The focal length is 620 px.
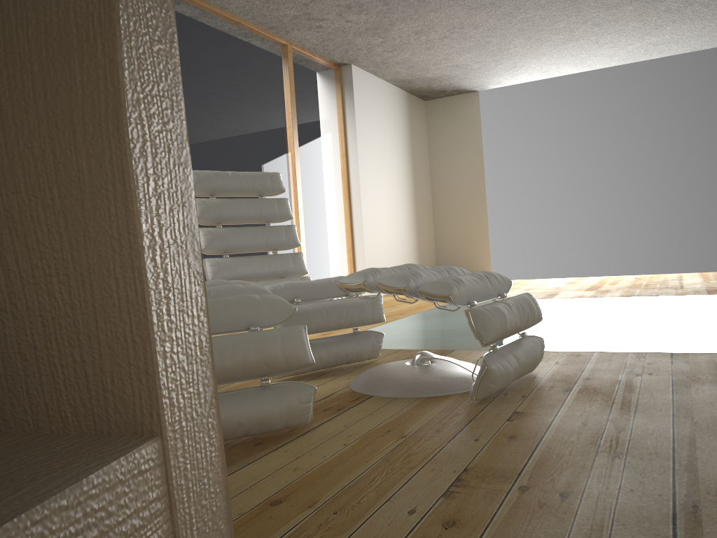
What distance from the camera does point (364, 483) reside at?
1.35m

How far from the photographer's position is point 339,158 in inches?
252

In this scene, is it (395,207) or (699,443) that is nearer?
(699,443)

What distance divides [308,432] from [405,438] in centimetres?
29

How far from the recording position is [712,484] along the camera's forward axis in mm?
1217

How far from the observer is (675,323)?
10.9 feet

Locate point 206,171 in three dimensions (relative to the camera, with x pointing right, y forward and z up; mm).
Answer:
(-768, 3131, 395)

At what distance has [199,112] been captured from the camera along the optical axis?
14.9ft

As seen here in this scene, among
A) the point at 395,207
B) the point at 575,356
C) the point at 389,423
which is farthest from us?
the point at 395,207

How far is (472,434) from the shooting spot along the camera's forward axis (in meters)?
1.64

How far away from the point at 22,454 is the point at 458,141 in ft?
26.8

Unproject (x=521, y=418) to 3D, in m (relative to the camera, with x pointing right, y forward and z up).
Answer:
(0.46, 1.75, -0.48)

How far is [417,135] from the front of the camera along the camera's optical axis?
8.00m

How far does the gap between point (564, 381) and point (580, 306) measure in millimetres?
2415

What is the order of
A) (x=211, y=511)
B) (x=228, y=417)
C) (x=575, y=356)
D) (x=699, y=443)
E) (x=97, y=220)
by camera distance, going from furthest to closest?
1. (x=575, y=356)
2. (x=228, y=417)
3. (x=699, y=443)
4. (x=211, y=511)
5. (x=97, y=220)

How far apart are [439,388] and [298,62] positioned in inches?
173

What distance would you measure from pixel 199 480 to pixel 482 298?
6.50ft

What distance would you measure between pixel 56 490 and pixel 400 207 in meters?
7.21

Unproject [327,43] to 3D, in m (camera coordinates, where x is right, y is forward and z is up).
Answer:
(-0.29, 5.76, 1.92)

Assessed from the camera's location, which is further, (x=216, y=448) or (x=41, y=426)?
(x=216, y=448)

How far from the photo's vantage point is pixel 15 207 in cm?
25

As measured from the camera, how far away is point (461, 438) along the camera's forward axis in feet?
5.28
